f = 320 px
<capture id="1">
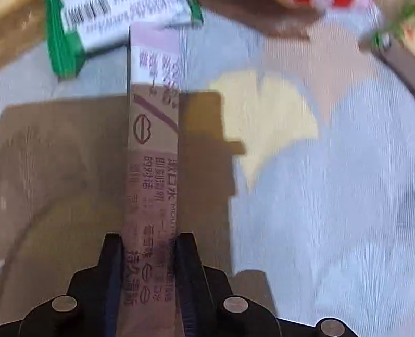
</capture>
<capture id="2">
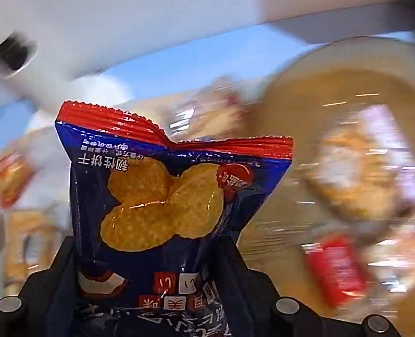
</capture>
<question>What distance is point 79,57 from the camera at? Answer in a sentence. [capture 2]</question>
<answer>That's 37.0 cm.</answer>
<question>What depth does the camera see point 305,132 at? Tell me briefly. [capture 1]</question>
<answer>Depth: 13.2 cm.</answer>
